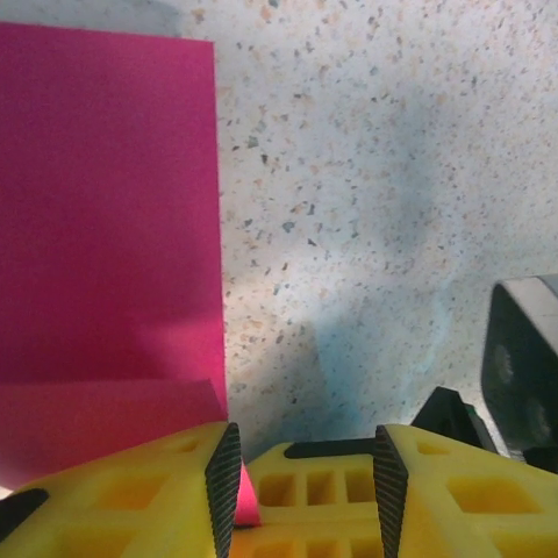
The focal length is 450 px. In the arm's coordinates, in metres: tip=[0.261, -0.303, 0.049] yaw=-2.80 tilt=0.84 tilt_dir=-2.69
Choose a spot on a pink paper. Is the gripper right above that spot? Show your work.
Pink paper: at (77, 322)
Spot straight below the gripper: (206, 378)
Gap right in the picture ~ -0.026 m
Gap up in the picture ~ 0.025 m
Picture right, in the arm's axes = (cos(yaw), sin(yaw)) = (cos(-2.80), sin(-2.80)) = (-0.942, -0.335)
Picture up, in the arm's axes = (-sin(yaw), cos(yaw)) = (0.335, -0.942)
Move = gap right * picture right + gap up * picture up = -0.026 * (-0.942, -0.335) + 0.025 * (0.335, -0.942) = (0.033, -0.015) m
Target = tip + move = (0.261, -0.303) + (0.033, -0.015) = (0.294, -0.318) m
Distance to move = sqrt(0.033**2 + (-0.015)**2) = 0.036 m
Lined up (within 0.02 m)? 0.036 >= 0.02, so no
